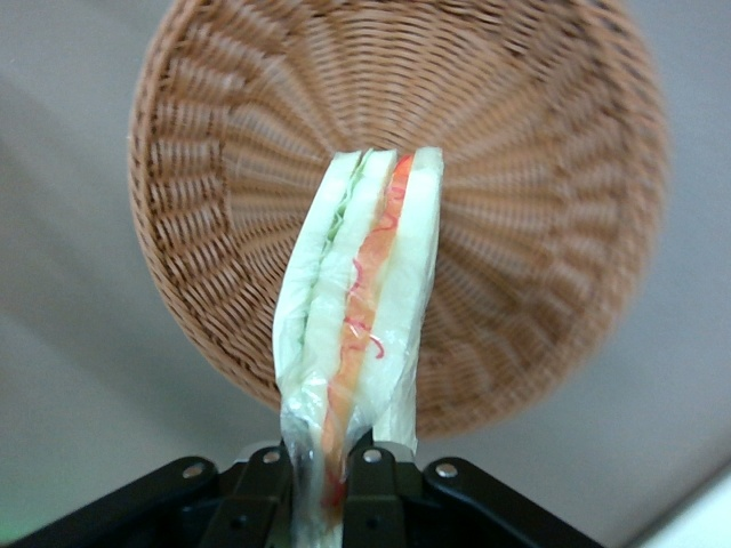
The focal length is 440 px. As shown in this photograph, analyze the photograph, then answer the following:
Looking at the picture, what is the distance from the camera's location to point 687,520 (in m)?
0.298

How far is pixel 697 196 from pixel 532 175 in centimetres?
9.5

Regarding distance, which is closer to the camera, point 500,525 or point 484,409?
point 500,525

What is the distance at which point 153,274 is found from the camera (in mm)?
283

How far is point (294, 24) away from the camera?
0.260 m

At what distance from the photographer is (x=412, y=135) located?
0.266 m

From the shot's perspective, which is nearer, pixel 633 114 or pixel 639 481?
pixel 633 114

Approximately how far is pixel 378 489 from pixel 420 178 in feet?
0.379

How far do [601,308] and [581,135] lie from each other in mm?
92

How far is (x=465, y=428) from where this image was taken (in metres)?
0.257

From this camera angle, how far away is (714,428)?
11.13 inches

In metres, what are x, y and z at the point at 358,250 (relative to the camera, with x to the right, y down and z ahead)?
(-0.004, -0.010, 0.159)

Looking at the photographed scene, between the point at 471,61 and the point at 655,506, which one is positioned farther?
the point at 655,506

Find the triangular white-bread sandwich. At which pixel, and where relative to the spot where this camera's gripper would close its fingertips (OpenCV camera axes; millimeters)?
[360,315], offset (9, -41, -17)

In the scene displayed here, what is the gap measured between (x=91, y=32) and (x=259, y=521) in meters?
0.356

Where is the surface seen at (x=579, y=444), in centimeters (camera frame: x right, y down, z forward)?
(14.6, 11.4, 30.5)

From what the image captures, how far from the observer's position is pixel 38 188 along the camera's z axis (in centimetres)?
34.9

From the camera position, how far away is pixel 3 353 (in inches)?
15.76
